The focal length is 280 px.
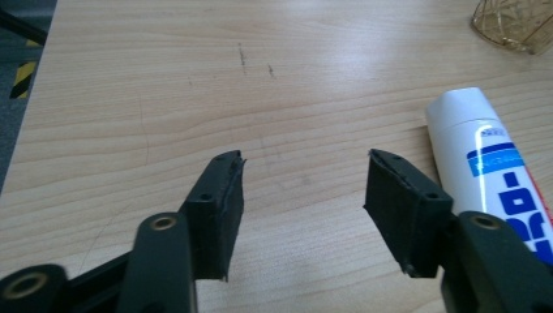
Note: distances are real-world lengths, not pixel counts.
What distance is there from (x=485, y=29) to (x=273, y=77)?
0.765 ft

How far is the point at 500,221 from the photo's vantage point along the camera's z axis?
0.065 meters

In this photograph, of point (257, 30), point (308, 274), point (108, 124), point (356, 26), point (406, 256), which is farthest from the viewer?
point (356, 26)

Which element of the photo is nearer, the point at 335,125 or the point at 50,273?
the point at 50,273

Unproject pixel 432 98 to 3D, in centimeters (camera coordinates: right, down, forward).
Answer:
(12.9, -4.9, 23.4)

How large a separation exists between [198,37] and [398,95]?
0.178 m

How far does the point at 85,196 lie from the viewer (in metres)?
0.159

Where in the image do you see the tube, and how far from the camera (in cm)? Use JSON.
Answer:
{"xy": [476, 157], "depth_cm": 15.2}

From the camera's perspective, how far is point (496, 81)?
10.06 inches

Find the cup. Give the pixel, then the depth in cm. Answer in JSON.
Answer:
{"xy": [515, 25], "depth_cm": 26.9}

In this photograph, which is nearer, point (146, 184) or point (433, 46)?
point (146, 184)

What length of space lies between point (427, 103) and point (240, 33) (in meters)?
0.172

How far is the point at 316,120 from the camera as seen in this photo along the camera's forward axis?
0.681 ft

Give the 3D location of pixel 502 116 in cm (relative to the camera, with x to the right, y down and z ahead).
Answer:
(18.5, -3.3, 23.0)

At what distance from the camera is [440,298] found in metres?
0.148

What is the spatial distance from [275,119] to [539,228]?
15.6 centimetres

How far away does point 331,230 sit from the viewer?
163mm

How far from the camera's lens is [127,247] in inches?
5.77

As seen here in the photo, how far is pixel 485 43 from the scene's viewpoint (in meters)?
0.288
